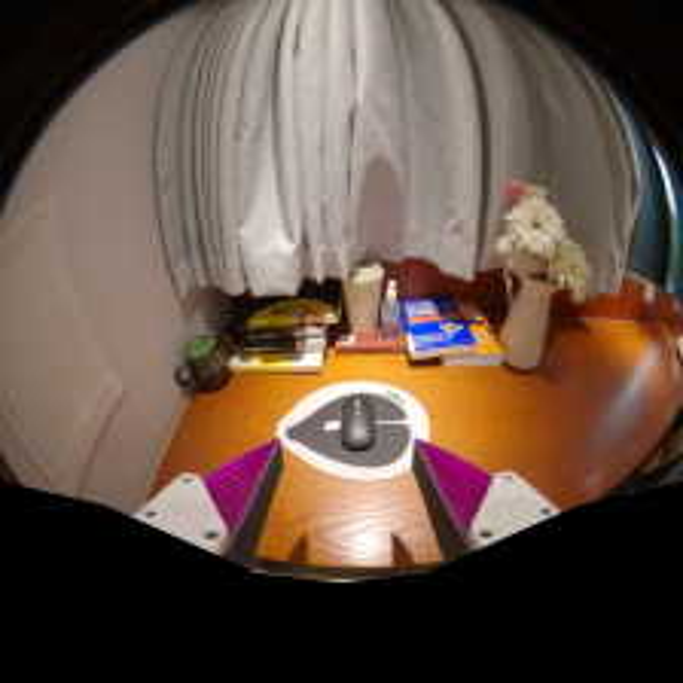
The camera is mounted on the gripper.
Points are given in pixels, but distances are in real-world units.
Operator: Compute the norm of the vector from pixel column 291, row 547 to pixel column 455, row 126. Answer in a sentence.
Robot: The Euclidean distance from pixel column 291, row 547 to pixel column 455, row 126 measures 72.2 cm.
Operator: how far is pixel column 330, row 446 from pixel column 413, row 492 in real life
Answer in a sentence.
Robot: A straight line from pixel column 413, row 492 to pixel column 330, row 446 would be 15.5 cm long.
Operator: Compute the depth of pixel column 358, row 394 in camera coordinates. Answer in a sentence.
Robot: In camera coordinates, pixel column 358, row 394 has a depth of 50.5 cm.
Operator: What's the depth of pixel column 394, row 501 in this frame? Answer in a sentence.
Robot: The z-distance from the camera to pixel column 394, row 501 is 33.4 cm.
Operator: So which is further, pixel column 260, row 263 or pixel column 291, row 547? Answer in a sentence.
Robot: Comparing how far pixel column 260, row 263 and pixel column 291, row 547 are from the camera, the farther is pixel column 260, row 263.
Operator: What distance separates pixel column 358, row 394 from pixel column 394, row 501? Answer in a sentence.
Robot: Taking depth into account, pixel column 358, row 394 and pixel column 394, row 501 are 22.1 cm apart.
